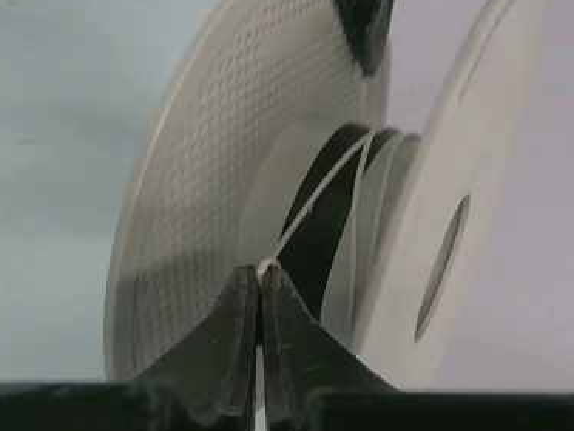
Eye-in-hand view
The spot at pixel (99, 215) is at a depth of 486 mm.
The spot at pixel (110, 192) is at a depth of 504 mm.
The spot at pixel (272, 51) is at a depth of 179 mm.
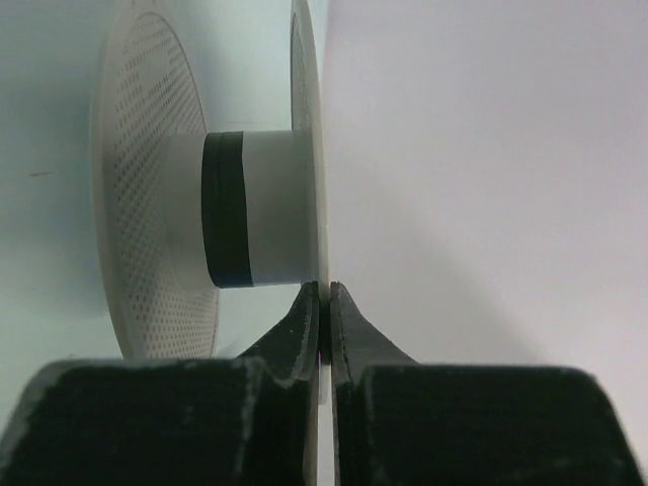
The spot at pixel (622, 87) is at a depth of 522 mm.
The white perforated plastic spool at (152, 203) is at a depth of 165 mm.
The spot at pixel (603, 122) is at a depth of 535 mm.
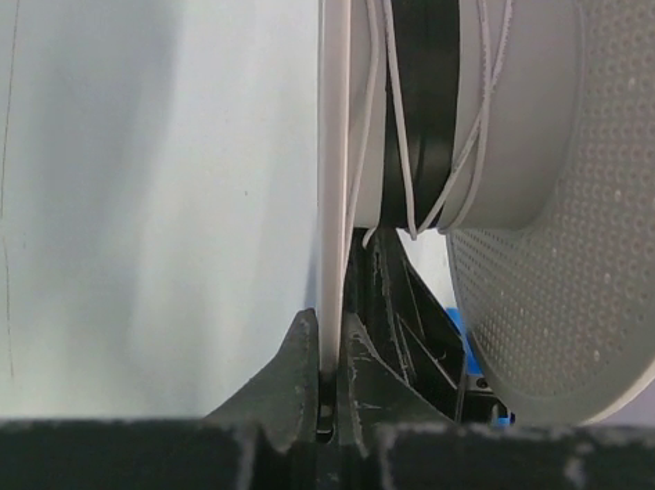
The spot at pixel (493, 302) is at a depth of 216 mm.
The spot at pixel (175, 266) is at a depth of 320 mm.
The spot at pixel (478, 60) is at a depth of 176 mm.
